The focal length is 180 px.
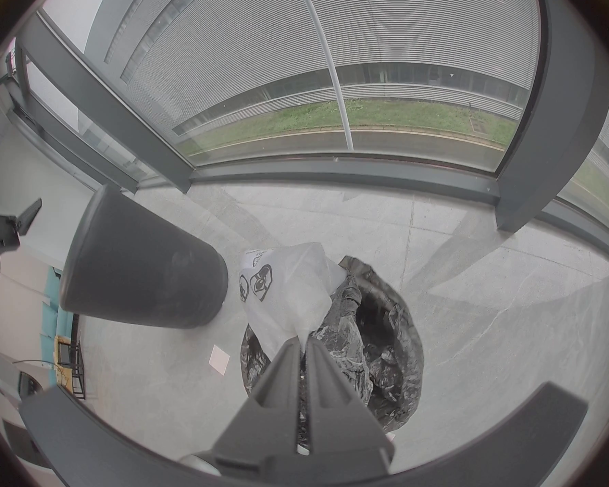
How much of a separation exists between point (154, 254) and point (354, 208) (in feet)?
1.744

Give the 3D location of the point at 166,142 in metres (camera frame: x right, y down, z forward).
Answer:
(-0.734, -0.541, 0.722)

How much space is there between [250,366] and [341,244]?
0.359 metres

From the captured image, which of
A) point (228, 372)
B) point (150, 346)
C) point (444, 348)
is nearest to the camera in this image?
point (444, 348)

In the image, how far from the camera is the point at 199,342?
0.515m

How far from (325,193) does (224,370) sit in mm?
643

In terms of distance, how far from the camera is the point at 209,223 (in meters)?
0.723

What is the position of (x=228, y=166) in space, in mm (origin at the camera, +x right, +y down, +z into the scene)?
(-369, -378, 788)

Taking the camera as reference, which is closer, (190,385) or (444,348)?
(444,348)

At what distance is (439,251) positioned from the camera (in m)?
0.398

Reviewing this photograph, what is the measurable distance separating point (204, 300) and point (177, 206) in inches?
31.02

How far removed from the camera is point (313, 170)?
56.3 centimetres

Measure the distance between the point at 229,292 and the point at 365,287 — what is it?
1.584 feet

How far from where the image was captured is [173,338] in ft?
1.861

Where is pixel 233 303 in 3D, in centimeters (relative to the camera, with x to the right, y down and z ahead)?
(-22.6, 19.1, 52.4)

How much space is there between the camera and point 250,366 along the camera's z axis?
0.208 m

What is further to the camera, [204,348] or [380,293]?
[204,348]

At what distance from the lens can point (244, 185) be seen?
0.728m

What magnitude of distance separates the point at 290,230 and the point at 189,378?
2.134 feet

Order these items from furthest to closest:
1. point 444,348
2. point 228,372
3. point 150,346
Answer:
point 150,346
point 228,372
point 444,348

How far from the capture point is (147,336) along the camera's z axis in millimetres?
635

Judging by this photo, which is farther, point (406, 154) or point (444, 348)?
point (406, 154)

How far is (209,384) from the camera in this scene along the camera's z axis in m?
0.444
